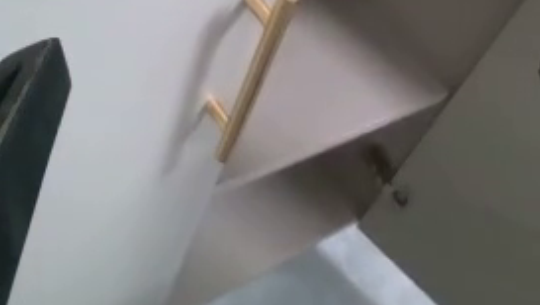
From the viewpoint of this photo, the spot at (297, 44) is 74.1 centimeters away.
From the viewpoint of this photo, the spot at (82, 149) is 34.9 centimeters away.
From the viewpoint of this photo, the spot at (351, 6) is 81.1 centimeters away.
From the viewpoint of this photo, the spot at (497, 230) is 79.7 centimeters away.
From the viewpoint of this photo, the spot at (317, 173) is 98.3 centimeters away.
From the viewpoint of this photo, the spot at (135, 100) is 34.0 centimeters away.
